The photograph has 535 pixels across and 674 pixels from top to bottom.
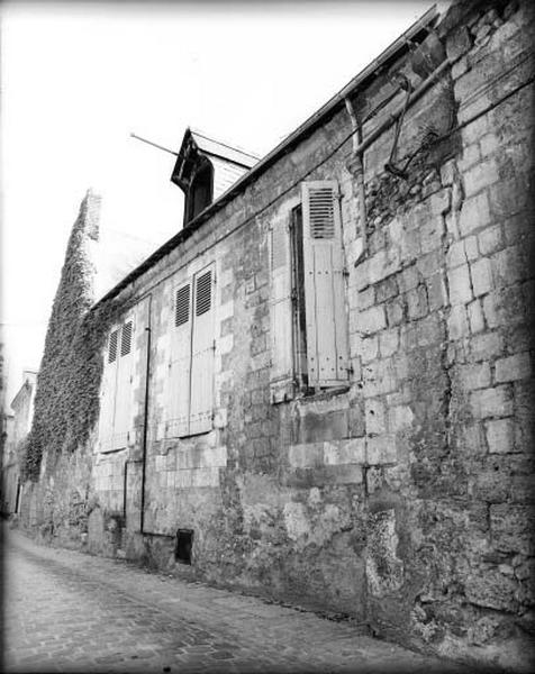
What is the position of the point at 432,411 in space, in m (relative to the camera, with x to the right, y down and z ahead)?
(1.11, 0.50, 3.67)

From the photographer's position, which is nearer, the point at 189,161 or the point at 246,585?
the point at 246,585

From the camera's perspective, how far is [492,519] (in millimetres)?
3158

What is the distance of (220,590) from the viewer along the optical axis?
5629 mm

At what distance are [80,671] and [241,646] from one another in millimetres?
1060

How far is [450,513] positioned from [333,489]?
1283 mm

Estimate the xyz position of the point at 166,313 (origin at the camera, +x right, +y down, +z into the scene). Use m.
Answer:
(-1.49, -0.34, 8.08)

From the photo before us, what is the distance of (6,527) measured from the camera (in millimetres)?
16438

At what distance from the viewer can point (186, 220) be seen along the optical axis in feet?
29.2

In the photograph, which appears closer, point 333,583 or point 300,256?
point 333,583

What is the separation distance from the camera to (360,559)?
4.19 meters

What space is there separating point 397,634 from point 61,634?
90.7 inches

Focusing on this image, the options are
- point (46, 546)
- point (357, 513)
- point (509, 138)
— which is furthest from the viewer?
point (46, 546)

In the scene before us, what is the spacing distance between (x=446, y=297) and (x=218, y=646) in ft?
9.12

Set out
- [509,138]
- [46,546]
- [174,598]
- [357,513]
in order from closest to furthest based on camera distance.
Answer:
[509,138] < [357,513] < [174,598] < [46,546]

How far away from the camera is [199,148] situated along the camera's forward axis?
838 cm

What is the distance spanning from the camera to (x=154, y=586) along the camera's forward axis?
5.92 metres

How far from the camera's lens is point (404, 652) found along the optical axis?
137 inches

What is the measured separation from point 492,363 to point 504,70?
1914 millimetres

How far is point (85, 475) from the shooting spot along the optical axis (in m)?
10.0

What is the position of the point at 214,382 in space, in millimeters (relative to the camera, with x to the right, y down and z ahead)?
(-639, 545, 6539)

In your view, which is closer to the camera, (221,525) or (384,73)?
(384,73)

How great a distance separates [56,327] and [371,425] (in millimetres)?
11025
